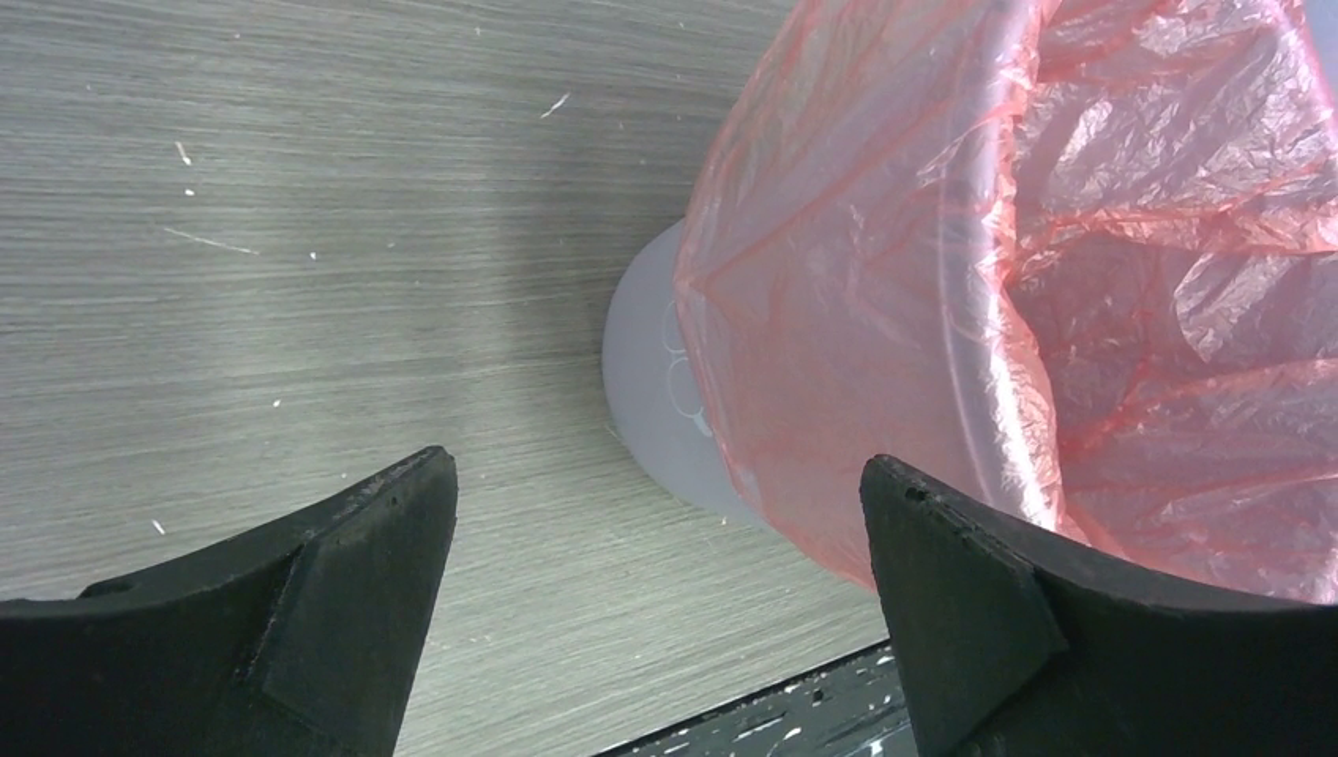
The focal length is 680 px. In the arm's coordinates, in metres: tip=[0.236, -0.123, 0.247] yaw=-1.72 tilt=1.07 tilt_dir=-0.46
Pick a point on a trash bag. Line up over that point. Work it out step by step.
Trash bag: pixel (1070, 314)
Spot straight below the gripper: (440, 464)
Gap right in the picture ≈ 0.268 m
Gap up in the picture ≈ 0.074 m
Picture right, in the arm's axes = (cos(yaw), sin(yaw)) = (cos(-1.72), sin(-1.72)) = (-0.149, -0.989)
Picture up, in the arm's axes = (-sin(yaw), cos(yaw)) = (0.989, -0.149)
Move = gap right × picture right + gap up × picture up = 0.268 × (-0.149, -0.989) + 0.074 × (0.989, -0.149) = (0.033, -0.276) m
Goal = tip + move = (0.236, -0.123) + (0.033, -0.276) = (0.269, -0.399) m
Length of the move = √(0.033² + (-0.276)²) = 0.278 m
Lined up to begin with (within 0.02 m)? 0.278 ≥ 0.02, so no
